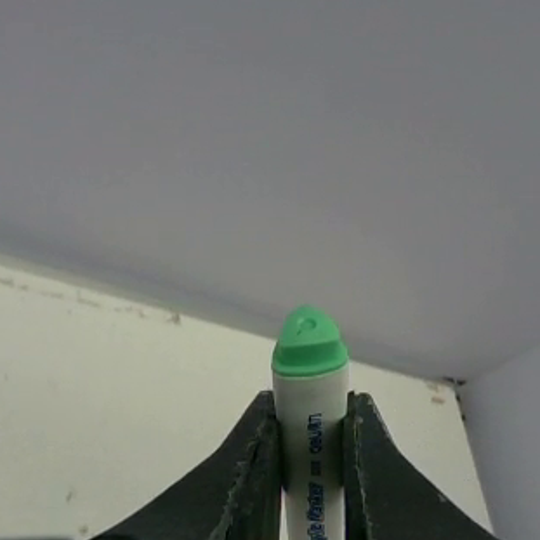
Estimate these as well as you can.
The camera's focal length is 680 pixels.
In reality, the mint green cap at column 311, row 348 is 1.2 cm wide.
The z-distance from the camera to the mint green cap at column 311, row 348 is 11.7 cm.
